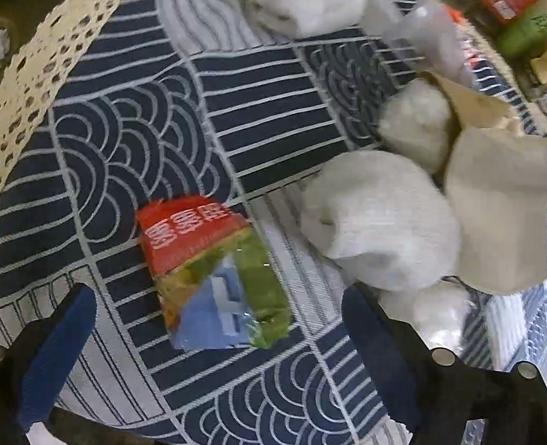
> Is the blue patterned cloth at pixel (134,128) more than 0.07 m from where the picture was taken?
Yes.
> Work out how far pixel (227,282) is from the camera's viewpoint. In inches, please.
4.8 in.
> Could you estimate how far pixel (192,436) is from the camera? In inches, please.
5.0 in.
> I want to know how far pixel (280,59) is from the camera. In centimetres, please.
17.8 cm.
